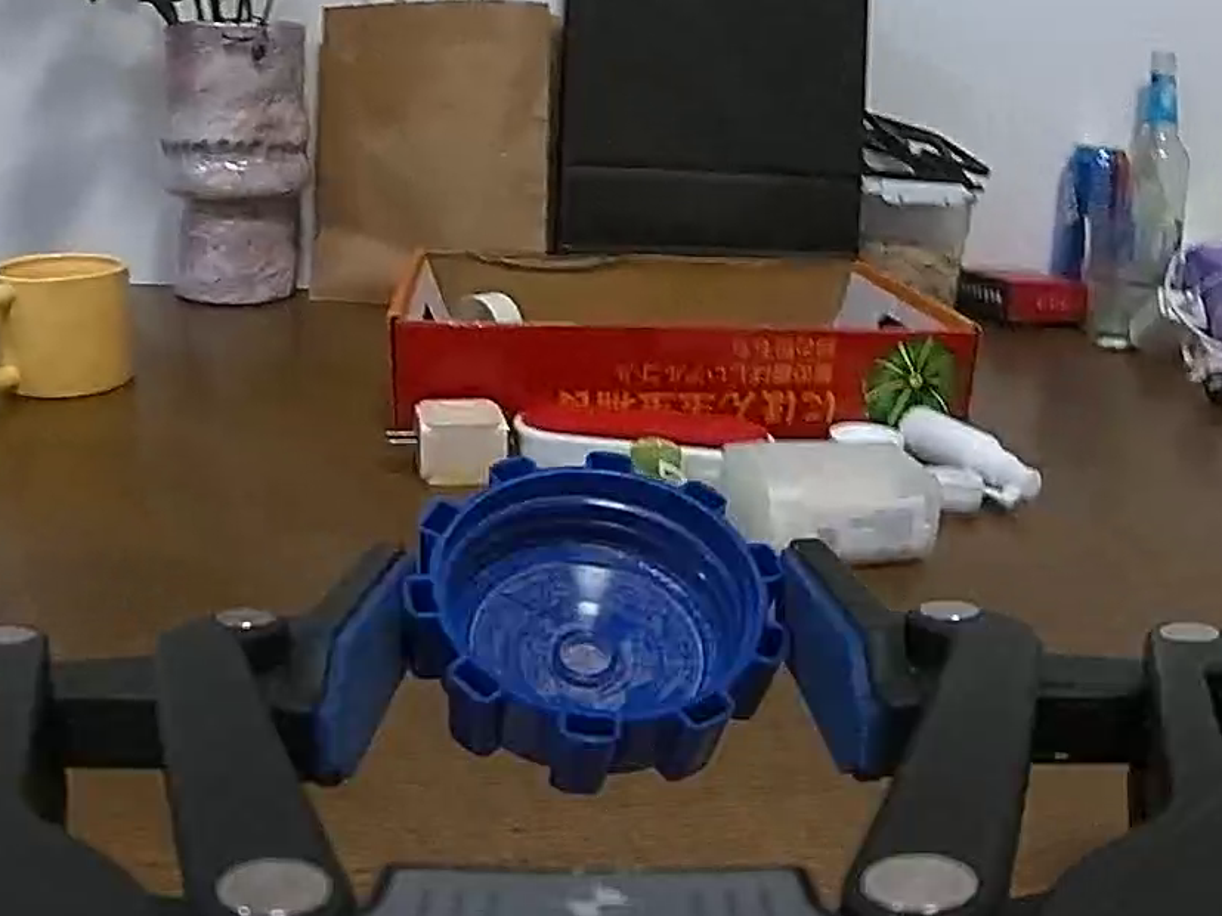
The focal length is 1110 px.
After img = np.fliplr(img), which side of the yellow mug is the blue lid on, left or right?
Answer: Left.
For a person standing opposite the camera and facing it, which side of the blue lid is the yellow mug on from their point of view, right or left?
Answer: Right.
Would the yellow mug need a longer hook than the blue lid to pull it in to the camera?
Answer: Yes.
